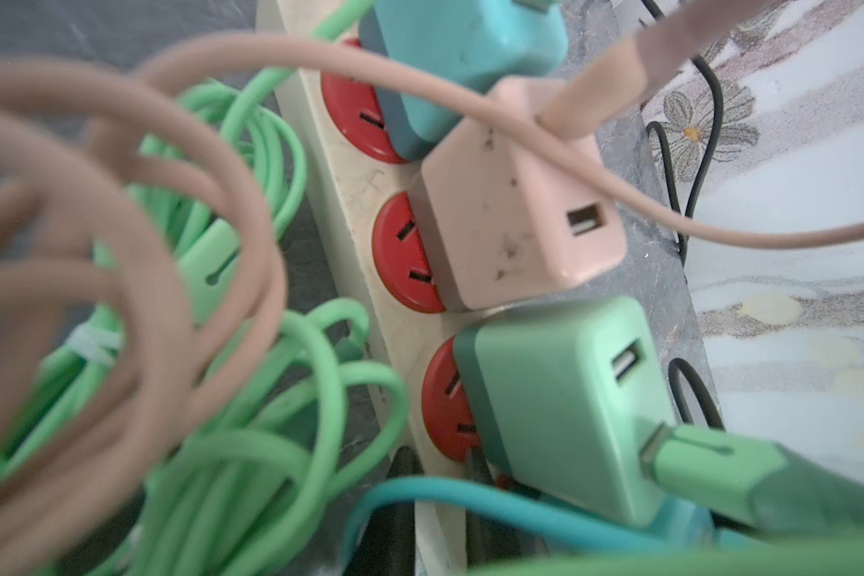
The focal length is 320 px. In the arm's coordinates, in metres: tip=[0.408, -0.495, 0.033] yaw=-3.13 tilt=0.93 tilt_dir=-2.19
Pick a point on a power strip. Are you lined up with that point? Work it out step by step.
Power strip: pixel (354, 183)
Where the gripper would land if lowered vertically: (443, 466)
Gap right in the picture ≈ -0.035 m
Gap up in the picture ≈ 0.073 m
Picture right, in the arm's axes = (cos(yaw), sin(yaw)) = (cos(-3.13), sin(-3.13)) = (-1.000, -0.012)
Picture up, in the arm's axes = (-sin(yaw), cos(yaw)) = (0.012, -1.000)
Move = gap right * picture right + gap up * picture up = -0.035 * (-1.000, -0.012) + 0.073 * (0.012, -1.000) = (0.036, -0.073) m
Goal = tip + move = (0.408, -0.495) + (0.036, -0.073) = (0.444, -0.568) m
Distance to move = sqrt(0.036^2 + (-0.073)^2) = 0.081 m
Lined up (within 0.02 m)? 0.081 >= 0.02, so no
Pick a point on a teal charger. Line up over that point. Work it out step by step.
Teal charger: pixel (472, 42)
Where the gripper would land if lowered vertically: (443, 466)
Gap right in the picture ≈ -0.025 m, ignoring height (the point only appears right of the landing spot because of the viewpoint)
Gap up in the picture ≈ 0.091 m
Picture right, in the arm's axes = (cos(yaw), sin(yaw)) = (cos(-3.13), sin(-3.13)) = (-1.000, -0.012)
Picture up, in the arm's axes = (-sin(yaw), cos(yaw)) = (0.012, -1.000)
Move = gap right * picture right + gap up * picture up = -0.025 * (-1.000, -0.012) + 0.091 * (0.012, -1.000) = (0.026, -0.091) m
Goal = tip + move = (0.408, -0.495) + (0.026, -0.091) = (0.434, -0.586) m
Distance to move = sqrt(0.026^2 + (-0.091)^2) = 0.095 m
Lined up already (within 0.02 m)? 0.095 >= 0.02, so no
